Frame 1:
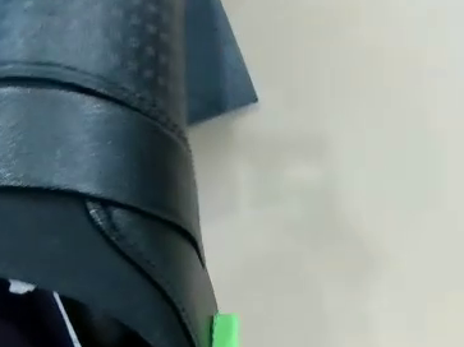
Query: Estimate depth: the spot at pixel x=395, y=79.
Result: 0.349 m
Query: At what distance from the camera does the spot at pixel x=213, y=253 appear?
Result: 0.352 m
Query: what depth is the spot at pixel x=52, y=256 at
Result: 0.079 m
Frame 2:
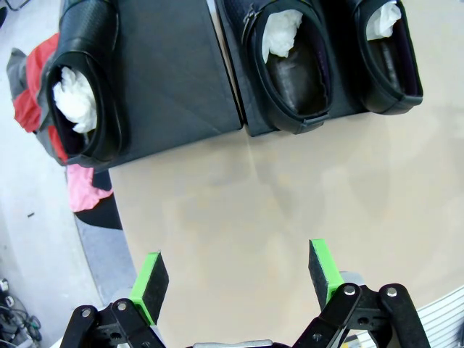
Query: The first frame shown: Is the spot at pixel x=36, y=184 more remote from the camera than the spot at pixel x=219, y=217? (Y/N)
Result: N
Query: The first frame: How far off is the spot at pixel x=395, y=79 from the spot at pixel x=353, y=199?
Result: 0.102 m
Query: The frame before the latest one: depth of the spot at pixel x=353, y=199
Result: 0.347 m
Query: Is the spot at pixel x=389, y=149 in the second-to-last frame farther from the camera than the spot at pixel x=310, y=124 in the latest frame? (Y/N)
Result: Y
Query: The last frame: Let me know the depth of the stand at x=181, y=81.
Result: 0.308 m
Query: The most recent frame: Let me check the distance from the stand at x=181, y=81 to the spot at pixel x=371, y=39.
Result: 0.239 m
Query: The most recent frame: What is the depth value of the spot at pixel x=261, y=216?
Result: 0.388 m
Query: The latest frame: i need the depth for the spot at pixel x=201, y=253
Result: 0.399 m
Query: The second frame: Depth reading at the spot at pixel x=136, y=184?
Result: 0.402 m
